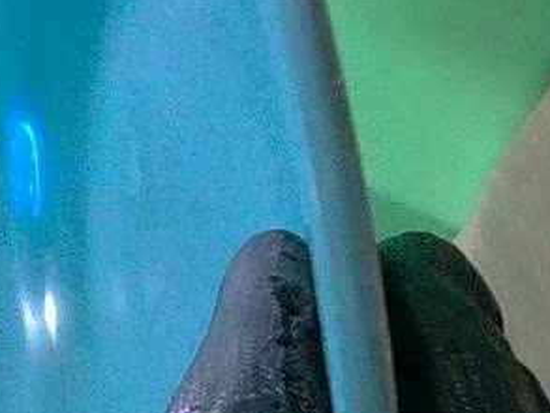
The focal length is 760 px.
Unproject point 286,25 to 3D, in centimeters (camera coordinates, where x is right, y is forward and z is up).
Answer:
(0.1, 5.9, 1.4)

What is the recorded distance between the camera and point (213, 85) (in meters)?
0.123

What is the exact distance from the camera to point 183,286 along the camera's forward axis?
14.7 centimetres

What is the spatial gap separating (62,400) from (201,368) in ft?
0.513

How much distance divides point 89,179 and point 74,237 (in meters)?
0.022

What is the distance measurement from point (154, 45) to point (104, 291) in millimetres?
72

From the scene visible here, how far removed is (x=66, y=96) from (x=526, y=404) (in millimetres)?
148

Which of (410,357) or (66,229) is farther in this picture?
(66,229)

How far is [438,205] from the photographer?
478mm

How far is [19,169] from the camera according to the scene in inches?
8.54

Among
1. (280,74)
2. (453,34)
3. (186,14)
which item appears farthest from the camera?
(453,34)

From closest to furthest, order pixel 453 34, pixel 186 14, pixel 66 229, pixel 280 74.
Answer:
pixel 280 74
pixel 186 14
pixel 66 229
pixel 453 34

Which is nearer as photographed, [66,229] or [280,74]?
[280,74]

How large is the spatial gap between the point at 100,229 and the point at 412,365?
12.6cm

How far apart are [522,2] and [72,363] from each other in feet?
1.043

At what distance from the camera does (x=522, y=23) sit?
41.8 centimetres

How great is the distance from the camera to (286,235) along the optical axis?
3.37 inches

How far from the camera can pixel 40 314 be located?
22.3cm

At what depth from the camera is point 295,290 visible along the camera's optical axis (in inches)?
2.96

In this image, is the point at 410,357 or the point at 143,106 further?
the point at 143,106

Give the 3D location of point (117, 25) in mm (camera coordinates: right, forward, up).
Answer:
(-32, 153, 37)

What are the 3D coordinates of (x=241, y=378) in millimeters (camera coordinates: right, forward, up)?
(-3, 67, -15)

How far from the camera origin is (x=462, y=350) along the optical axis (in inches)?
2.73
